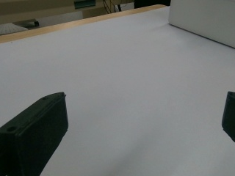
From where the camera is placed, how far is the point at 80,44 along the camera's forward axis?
0.34 metres

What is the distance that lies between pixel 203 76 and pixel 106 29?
0.849 feet

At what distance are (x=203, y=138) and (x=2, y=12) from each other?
1.47 meters

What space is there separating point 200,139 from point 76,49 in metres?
0.27

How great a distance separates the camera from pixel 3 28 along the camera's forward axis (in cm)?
155.5

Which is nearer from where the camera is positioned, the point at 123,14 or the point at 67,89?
the point at 67,89

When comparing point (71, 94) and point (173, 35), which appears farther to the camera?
point (173, 35)

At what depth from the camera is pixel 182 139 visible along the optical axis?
0.17 metres

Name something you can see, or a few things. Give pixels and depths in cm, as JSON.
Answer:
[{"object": "long bin", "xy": [229, 25], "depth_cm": 32.4}]

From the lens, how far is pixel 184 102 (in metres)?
0.21

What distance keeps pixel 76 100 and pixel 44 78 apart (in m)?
0.07

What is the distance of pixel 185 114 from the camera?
200mm

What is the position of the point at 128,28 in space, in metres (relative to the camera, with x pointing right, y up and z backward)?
(0.031, 0.157, -0.416)

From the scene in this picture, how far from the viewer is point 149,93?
0.752 ft

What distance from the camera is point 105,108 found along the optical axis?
20.7 centimetres

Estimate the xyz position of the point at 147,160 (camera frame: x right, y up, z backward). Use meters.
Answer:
(0.030, -0.072, -0.156)

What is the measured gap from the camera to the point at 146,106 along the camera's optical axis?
0.21m
